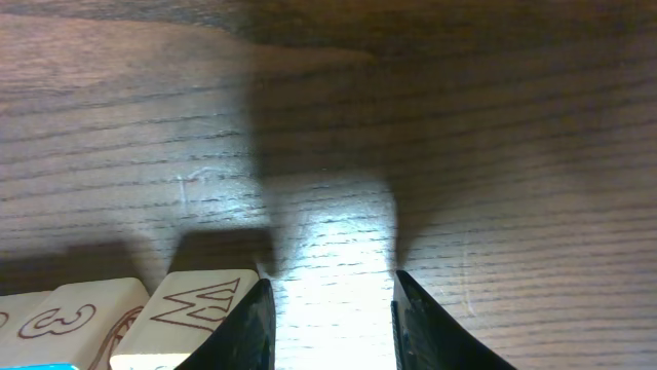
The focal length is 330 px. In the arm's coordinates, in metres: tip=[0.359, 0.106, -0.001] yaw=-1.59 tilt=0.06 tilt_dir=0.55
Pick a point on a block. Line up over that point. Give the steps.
Block: pixel (197, 296)
Where the gripper would land: (325, 282)
Offset right in the image ≈ -0.036 m
Offset up in the image ≈ 0.003 m
Image right, in the arm's axes = (cos(yaw), sin(yaw)) = (cos(-1.59), sin(-1.59)) = (-0.019, -1.000)
Image up, in the arm's axes = (-sin(yaw), cos(yaw)) = (1.000, -0.019)
Move = offset right × image right + offset up × image up = -0.036 × (-0.019, -1.000) + 0.003 × (1.000, -0.019) = (0.004, 0.036) m
Target = tip + move = (0.359, 0.106) + (0.004, 0.036) = (0.363, 0.142) m
Distance to move = √(0.004² + 0.036²) = 0.036 m
Already lined up (within 0.02 m)? 0.036 ≥ 0.02, so no
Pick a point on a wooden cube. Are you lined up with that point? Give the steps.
Wooden cube: pixel (16, 304)
Where the gripper would land: (325, 282)
Offset right in the image ≈ -0.099 m
Offset up in the image ≈ -0.009 m
Image right, in the arm's axes = (cos(yaw), sin(yaw)) = (cos(-1.59), sin(-1.59)) = (-0.019, -1.000)
Image up, in the arm's axes = (-sin(yaw), cos(yaw)) = (1.000, -0.019)
Move = offset right × image right + offset up × image up = -0.099 × (-0.019, -1.000) + (-0.009) × (1.000, -0.019) = (-0.007, 0.099) m
Target = tip + move = (0.359, 0.106) + (-0.007, 0.099) = (0.352, 0.205) m
Distance to move = √((-0.007)² + 0.099²) = 0.099 m
Lined up (within 0.02 m)? 0.099 ≥ 0.02, so no
